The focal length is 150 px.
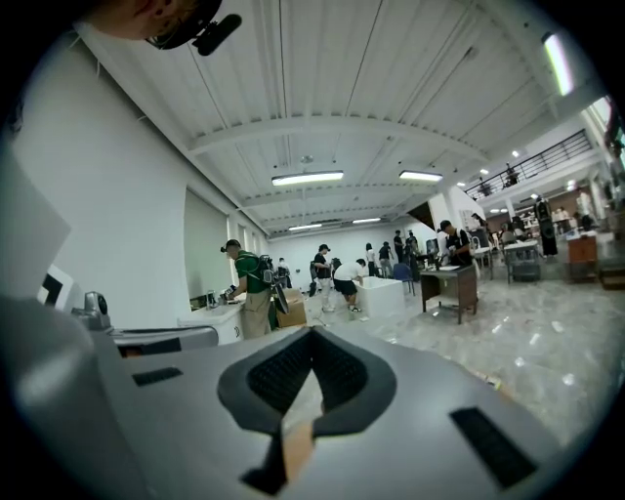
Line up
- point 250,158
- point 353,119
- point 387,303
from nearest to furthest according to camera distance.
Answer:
1. point 353,119
2. point 250,158
3. point 387,303

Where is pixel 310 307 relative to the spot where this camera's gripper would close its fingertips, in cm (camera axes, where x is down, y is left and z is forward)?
(142.9, 6.0, 389.4)

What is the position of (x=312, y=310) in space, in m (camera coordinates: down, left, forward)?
(1.459, 0.011, 3.719)

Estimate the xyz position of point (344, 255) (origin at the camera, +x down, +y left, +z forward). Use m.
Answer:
(0.038, -1.084, 4.955)

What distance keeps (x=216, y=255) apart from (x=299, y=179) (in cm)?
201.3

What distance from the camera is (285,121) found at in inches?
53.71

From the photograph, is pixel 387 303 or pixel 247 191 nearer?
pixel 387 303

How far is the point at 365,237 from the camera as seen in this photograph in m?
5.008

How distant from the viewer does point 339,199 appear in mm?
4050

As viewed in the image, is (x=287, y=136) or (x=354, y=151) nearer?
(x=287, y=136)

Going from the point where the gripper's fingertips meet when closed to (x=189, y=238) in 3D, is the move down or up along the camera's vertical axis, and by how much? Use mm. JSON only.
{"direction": "up", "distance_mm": 278}

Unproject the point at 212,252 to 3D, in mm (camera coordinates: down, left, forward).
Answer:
(-34, 1776, 2331)

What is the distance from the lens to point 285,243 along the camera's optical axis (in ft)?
16.139

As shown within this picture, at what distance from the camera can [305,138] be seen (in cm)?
176.9

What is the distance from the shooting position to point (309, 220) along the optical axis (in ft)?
15.454

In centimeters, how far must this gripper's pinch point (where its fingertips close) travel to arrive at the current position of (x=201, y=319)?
162.0

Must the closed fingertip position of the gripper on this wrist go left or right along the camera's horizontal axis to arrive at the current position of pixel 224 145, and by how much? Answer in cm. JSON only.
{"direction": "left", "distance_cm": 104.1}

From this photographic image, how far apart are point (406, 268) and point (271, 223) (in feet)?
13.772

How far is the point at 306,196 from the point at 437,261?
291.8cm

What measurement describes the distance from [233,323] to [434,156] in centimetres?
446.6

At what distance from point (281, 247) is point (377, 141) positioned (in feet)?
13.036

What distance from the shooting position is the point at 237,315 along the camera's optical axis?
62.77 inches

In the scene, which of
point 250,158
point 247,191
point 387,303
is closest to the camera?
point 250,158

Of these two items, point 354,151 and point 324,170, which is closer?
point 354,151

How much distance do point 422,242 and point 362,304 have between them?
168.50 inches

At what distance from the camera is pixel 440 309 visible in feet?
6.730

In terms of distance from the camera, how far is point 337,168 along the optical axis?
8.587ft
